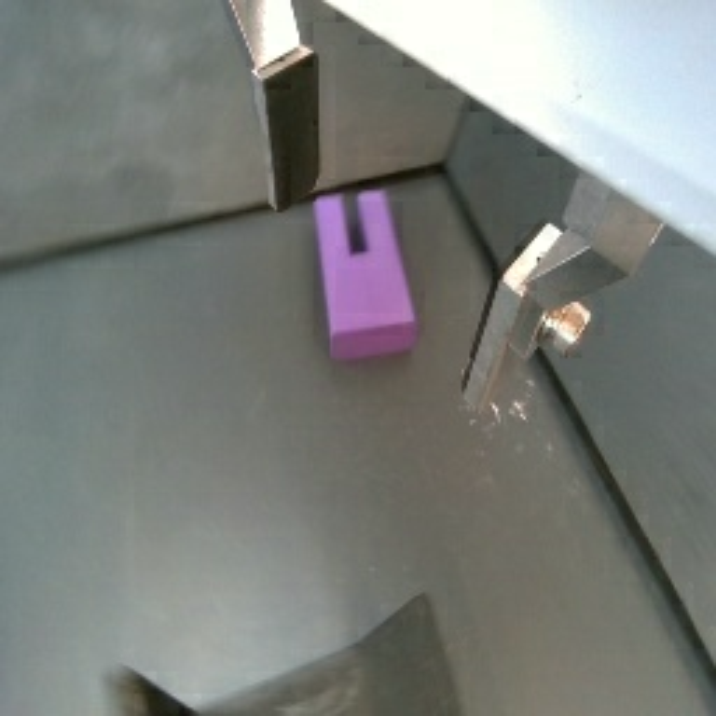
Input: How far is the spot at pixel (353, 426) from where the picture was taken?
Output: 255 millimeters
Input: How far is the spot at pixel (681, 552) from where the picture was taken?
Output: 203 millimeters
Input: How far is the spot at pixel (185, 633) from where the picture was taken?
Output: 202 millimeters
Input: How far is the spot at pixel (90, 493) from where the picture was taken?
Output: 234 millimeters
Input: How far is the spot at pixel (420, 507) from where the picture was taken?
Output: 231 millimeters
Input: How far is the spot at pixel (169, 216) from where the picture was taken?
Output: 329 millimeters
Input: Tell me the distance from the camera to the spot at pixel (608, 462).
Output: 232 millimeters
